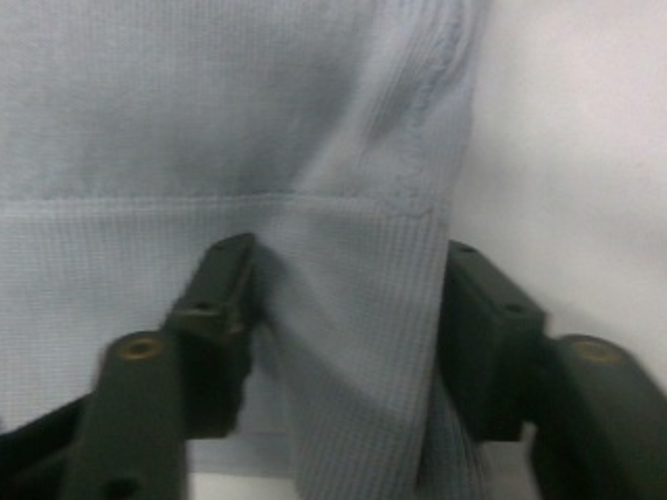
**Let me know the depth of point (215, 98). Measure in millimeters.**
Around 110mm

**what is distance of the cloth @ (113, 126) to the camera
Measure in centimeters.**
Around 11.1cm

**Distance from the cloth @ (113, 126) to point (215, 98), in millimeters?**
Around 28mm

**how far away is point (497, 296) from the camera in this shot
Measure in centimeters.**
Around 7.7cm

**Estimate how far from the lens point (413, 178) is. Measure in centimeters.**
Around 9.5cm

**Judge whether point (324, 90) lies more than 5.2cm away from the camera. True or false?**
True

